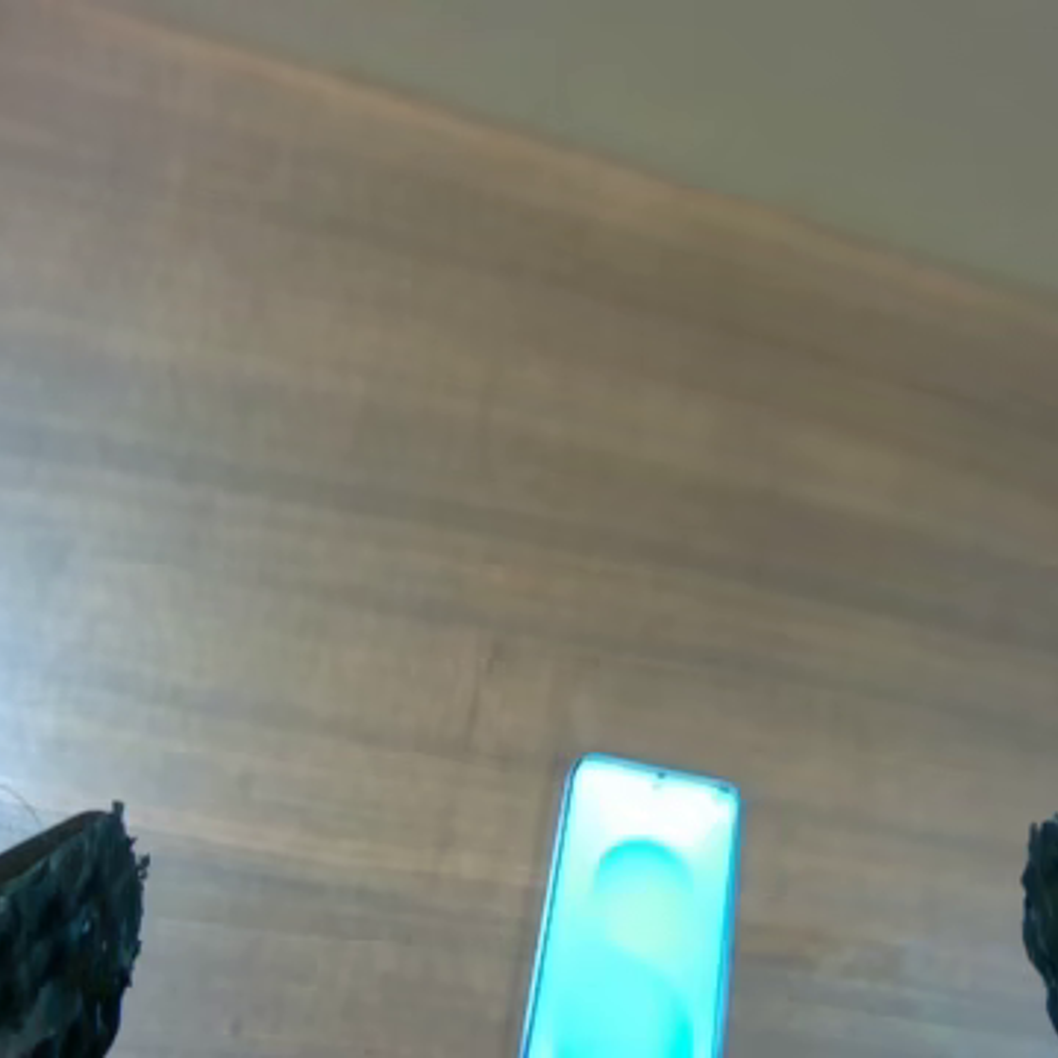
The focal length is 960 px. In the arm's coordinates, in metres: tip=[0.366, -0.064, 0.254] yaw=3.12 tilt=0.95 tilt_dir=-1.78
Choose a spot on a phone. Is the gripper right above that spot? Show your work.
Phone: at (630, 994)
Spot straight below the gripper: (397, 965)
Offset right in the picture ≈ 0.081 m
Offset up in the picture ≈ -0.008 m
Picture right, in the arm's axes = (cos(yaw), sin(yaw)) = (cos(3.12), sin(3.12)) = (-1.000, 0.022)
Picture up, in the arm's axes = (-sin(yaw), cos(yaw)) = (-0.022, -1.000)
Move = offset right × picture right + offset up × picture up = 0.081 × (-1.000, 0.022) + (-0.008) × (-0.022, -1.000) = (-0.081, 0.010) m
New position = tip + move = (0.366, -0.064) + (-0.081, 0.010) = (0.285, -0.054) m
Length of the move = √((-0.081)² + 0.010²) = 0.082 m
Lined up (within 0.02 m)? 0.082 ≥ 0.02, so no
